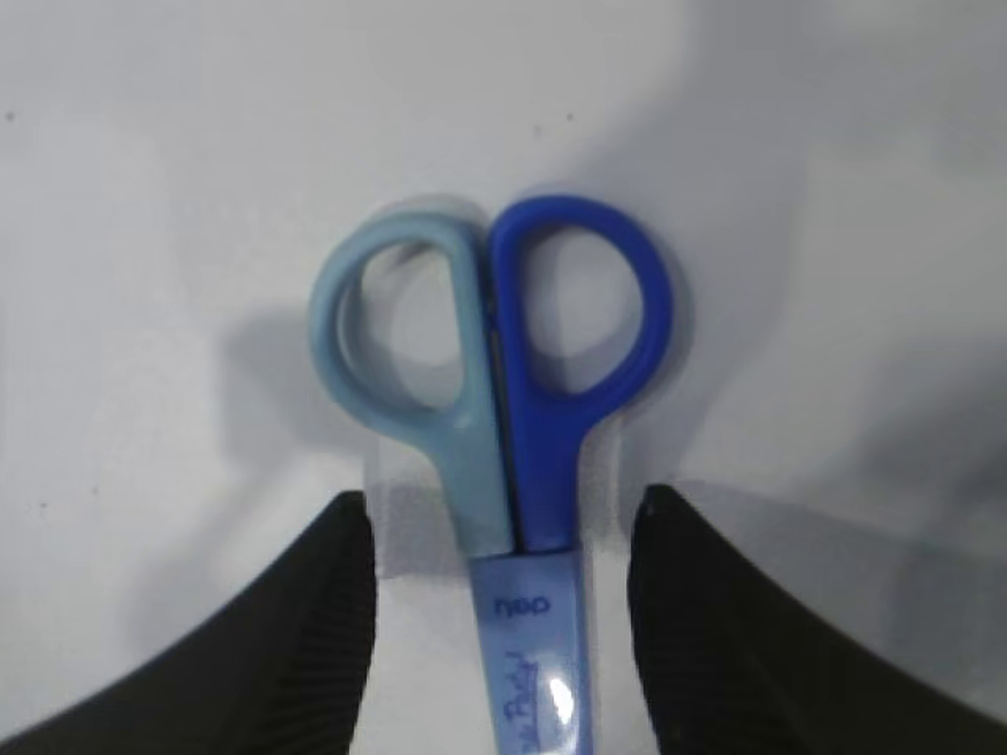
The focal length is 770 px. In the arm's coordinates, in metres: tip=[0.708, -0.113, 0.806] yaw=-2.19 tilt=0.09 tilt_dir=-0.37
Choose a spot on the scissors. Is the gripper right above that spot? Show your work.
Scissors: at (527, 474)
Where the gripper would land: (499, 509)
Error right in the image: about 0.004 m
Error up in the image: about 0.007 m
Image right, in the arm's axes = (cos(yaw), sin(yaw)) = (cos(-2.19), sin(-2.19)) = (-0.580, -0.814)
Image up, in the arm's axes = (-sin(yaw), cos(yaw)) = (0.814, -0.580)
Move = error right * image right + error up * image up = 0.004 * (-0.580, -0.814) + 0.007 * (0.814, -0.580) = (0.003, -0.007) m
New position = tip + move = (0.708, -0.113) + (0.003, -0.007) = (0.711, -0.120) m
Length of the move = sqrt(0.003^2 + (-0.007)^2) = 0.008 m
Lined up (within 0.02 m)? 0.008 < 0.02, so yes
